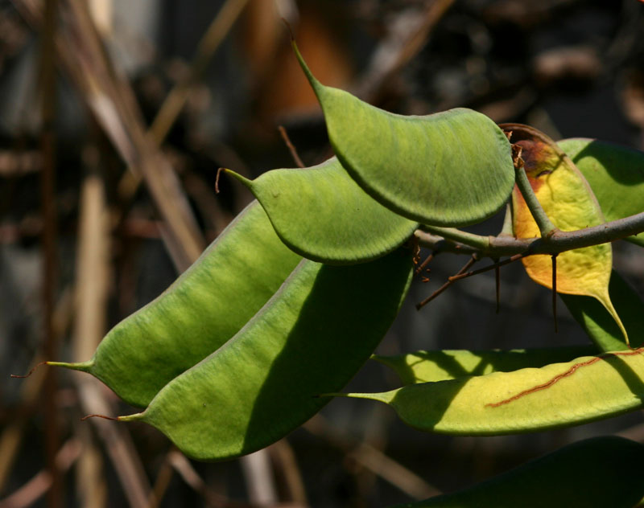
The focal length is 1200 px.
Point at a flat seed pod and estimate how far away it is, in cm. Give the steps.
Pixel: (281, 358)
Opposite edges: (175, 443), (409, 262)
Size in the image = sqrt((409 - 175)^2 + (443 - 262)^2) = 296 px
Actual size ≈ 7.5 cm
Distance from the camera = focal length * actual size / size in the image = 1200 * 7.5 / 296 = 30.4 cm
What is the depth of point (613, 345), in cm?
31.1
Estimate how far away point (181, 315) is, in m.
0.320
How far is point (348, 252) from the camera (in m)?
0.277
